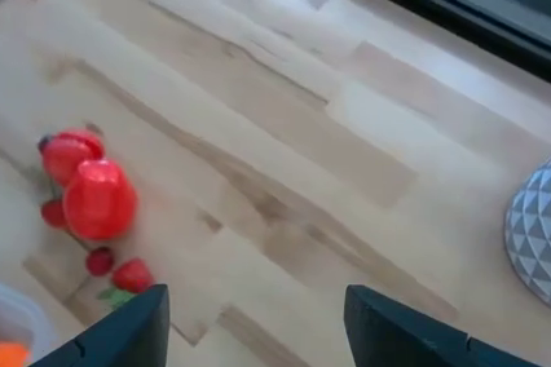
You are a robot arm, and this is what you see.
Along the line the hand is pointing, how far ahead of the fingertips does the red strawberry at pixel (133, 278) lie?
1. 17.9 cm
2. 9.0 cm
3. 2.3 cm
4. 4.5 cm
1. 17.9 cm
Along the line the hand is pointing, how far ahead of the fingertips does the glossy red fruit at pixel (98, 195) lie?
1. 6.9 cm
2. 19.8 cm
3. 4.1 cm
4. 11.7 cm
2. 19.8 cm
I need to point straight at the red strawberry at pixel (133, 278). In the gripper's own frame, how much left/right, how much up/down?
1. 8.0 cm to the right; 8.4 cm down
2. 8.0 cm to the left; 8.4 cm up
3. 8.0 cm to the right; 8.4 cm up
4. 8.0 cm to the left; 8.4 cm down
4. 8.0 cm to the left; 8.4 cm down
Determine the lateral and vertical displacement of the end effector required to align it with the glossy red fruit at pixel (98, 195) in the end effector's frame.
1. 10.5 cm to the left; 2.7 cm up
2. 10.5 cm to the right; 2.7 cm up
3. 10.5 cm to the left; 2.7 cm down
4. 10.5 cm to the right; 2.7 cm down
3. 10.5 cm to the left; 2.7 cm down
